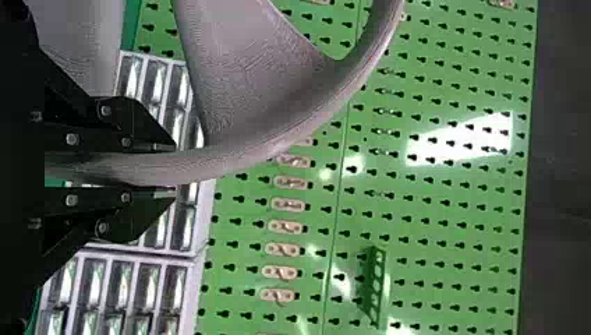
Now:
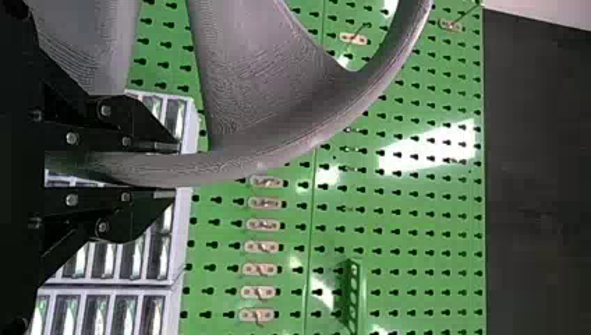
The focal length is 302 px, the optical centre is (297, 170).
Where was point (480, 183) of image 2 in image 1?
[521, 175]
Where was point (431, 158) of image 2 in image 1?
[468, 146]
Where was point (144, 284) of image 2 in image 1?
[167, 254]
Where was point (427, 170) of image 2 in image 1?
[463, 159]
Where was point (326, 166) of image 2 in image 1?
[356, 148]
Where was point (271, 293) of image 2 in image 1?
[292, 275]
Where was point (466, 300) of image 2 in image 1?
[496, 298]
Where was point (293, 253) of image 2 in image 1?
[317, 235]
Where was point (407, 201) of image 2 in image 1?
[440, 190]
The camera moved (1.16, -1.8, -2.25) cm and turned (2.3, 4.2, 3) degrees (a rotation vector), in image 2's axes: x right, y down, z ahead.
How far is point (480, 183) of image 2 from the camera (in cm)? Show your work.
Same point in image 1: (521, 175)
Lens distortion: small
With the camera's turn undone = (521, 175) rotated by (-2.3, -4.2, -3) degrees = (489, 176)
Disparity in x = 489 - 480 = 9 px, too small to triangulate
Depth ≈ 82.3 cm
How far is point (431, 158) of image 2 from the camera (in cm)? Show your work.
Same point in image 1: (468, 146)
Lens distortion: small
With the camera's turn undone = (468, 146) rotated by (-2.3, -4.2, -3) degrees = (438, 151)
Disparity in x = 438 - 431 = 7 px, too small to triangulate
Depth ≈ 80.8 cm
